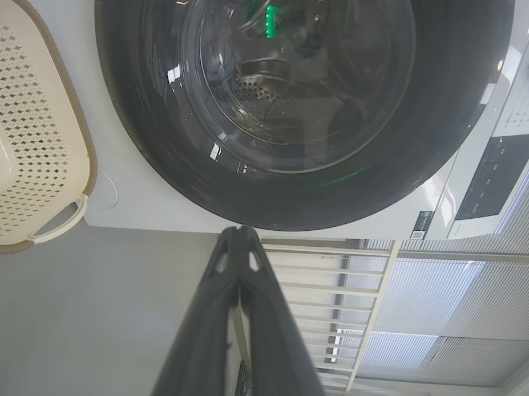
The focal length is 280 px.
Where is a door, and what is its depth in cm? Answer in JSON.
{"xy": [155, 129], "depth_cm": 39.2}
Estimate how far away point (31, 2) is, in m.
0.352
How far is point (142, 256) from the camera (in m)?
0.860
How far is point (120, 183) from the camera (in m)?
0.508
